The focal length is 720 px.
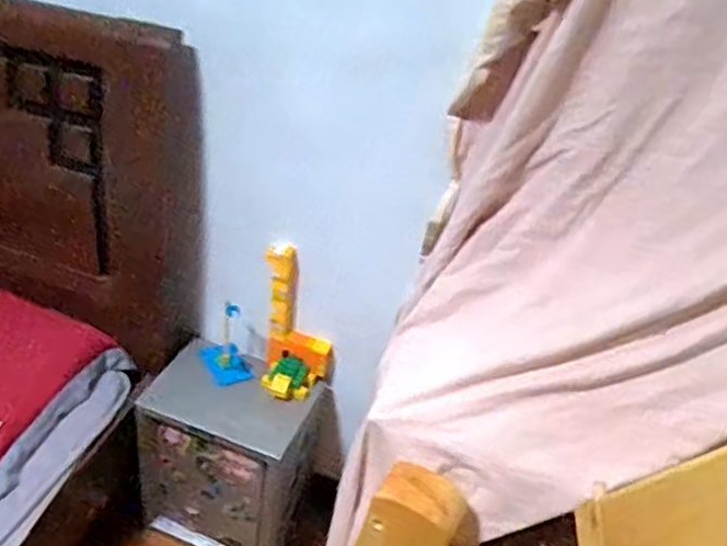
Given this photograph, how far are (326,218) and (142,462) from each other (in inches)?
24.94

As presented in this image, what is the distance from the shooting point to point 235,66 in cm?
140.8

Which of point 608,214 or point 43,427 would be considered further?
point 43,427

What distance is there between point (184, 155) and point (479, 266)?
65.9cm

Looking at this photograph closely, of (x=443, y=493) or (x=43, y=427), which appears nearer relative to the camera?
(x=443, y=493)

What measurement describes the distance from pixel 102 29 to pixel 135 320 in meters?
0.586

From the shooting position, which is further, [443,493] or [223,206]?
[223,206]

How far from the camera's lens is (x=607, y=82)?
96.5cm

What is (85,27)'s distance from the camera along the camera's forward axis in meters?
1.150

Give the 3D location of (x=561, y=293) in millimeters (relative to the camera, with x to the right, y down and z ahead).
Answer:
(266, 30, 1017)

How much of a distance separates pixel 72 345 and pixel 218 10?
27.61 inches

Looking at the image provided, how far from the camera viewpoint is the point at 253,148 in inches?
56.25

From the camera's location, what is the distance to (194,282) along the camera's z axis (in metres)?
1.497

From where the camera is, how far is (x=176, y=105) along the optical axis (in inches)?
52.46

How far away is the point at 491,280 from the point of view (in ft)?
3.443

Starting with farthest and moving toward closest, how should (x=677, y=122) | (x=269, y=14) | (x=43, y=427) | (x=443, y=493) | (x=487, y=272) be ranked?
(x=269, y=14), (x=43, y=427), (x=487, y=272), (x=677, y=122), (x=443, y=493)

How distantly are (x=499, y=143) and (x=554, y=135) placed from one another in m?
0.071

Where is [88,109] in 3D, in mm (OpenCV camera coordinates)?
(-480, -283, 1234)

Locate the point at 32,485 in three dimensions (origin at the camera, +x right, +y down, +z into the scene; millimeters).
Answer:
(-575, 367, 1176)

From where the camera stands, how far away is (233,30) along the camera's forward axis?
139.4 cm

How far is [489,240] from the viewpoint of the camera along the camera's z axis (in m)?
1.047

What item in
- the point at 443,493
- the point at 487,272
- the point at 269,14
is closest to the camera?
the point at 443,493

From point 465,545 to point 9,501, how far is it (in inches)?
30.04
